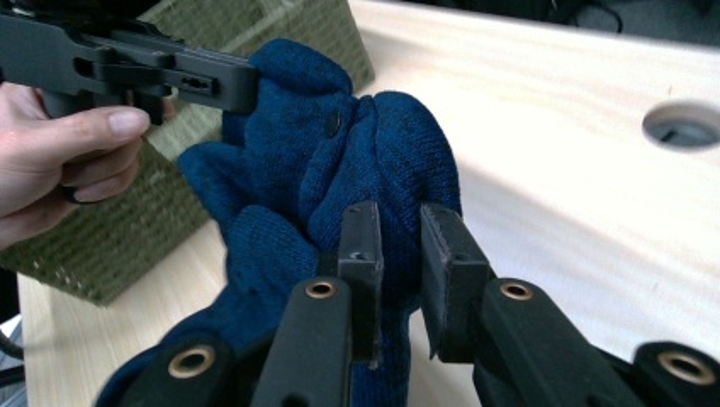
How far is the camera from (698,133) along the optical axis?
260 millimetres

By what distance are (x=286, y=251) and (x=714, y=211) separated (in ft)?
0.86

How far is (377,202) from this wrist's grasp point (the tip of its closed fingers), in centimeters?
0.9

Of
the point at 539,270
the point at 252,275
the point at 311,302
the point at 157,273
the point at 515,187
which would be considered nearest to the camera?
the point at 311,302

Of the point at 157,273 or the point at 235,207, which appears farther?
the point at 157,273

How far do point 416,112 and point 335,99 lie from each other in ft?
0.15

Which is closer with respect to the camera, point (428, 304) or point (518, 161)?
point (428, 304)

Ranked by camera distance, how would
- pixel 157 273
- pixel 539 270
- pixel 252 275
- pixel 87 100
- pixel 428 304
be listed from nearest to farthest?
pixel 428 304 < pixel 252 275 < pixel 87 100 < pixel 539 270 < pixel 157 273

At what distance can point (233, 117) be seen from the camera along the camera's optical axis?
194 mm

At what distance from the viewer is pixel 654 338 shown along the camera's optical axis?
0.20 metres

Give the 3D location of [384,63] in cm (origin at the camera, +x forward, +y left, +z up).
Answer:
(44.4, -3.0, 16.9)

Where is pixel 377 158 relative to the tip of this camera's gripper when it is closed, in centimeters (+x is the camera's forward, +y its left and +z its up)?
(1.4, 0.3, 2.2)

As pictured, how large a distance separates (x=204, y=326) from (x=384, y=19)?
47.5cm

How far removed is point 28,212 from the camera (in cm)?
21.8

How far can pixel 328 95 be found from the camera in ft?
0.55

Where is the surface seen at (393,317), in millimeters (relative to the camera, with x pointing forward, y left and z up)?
(105, -10, -33)

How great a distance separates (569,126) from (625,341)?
17.1 cm

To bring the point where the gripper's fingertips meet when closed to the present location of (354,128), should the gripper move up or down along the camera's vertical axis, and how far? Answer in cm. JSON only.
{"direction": "up", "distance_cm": 3.7}

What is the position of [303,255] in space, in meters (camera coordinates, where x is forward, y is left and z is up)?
(0.130, 0.020, -0.018)

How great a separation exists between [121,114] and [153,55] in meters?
0.04

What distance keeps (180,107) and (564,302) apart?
12.85 inches

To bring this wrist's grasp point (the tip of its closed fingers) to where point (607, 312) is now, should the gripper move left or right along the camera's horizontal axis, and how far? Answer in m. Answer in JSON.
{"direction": "right", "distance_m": 0.136}

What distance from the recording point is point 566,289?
9.02 inches

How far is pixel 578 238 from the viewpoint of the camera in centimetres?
24.4

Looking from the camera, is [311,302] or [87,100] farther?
[87,100]

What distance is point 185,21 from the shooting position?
509 millimetres

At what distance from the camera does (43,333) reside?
0.37 metres
